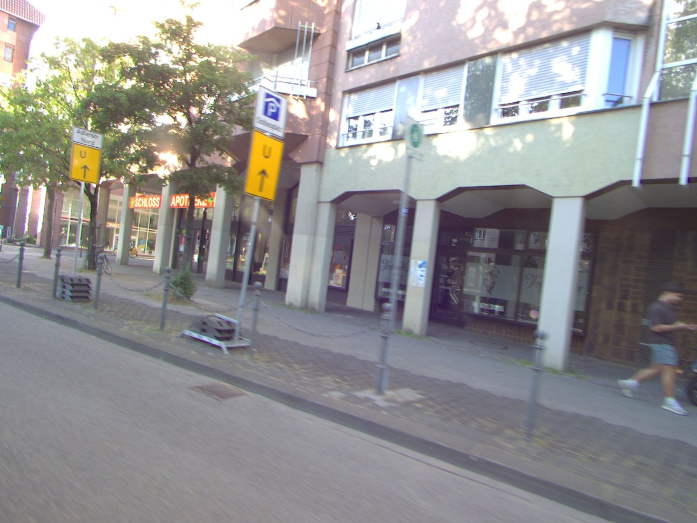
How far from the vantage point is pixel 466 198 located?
10224mm

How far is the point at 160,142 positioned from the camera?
431 inches

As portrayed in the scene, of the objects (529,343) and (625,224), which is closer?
(625,224)

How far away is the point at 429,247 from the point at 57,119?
11.9m

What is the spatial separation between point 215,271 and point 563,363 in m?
12.3

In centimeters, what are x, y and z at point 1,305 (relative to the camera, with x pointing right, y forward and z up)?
(-674, 843, -83)

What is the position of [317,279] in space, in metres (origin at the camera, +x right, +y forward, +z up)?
(-0.89, 12.49, -0.51)

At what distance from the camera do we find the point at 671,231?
882 cm

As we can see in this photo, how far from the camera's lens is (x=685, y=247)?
8610mm

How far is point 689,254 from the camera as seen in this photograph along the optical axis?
857cm

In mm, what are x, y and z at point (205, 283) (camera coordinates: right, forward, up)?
(-5627, 17016, -844)

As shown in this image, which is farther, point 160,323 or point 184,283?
point 184,283

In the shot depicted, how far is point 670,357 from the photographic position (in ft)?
19.4

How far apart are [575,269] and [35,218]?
45004 millimetres

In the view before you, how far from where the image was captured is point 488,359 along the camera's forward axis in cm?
819

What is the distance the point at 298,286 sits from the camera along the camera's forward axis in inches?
503

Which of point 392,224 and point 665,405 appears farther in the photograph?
point 392,224

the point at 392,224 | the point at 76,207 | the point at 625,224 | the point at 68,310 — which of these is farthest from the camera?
the point at 76,207

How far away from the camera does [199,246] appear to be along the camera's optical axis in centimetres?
2278

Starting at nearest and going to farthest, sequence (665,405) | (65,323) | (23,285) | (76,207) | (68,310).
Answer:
(665,405) → (65,323) → (68,310) → (23,285) → (76,207)

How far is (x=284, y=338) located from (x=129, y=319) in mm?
2849

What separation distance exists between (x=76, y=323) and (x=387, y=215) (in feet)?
30.5

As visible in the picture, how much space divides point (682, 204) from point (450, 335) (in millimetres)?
5453
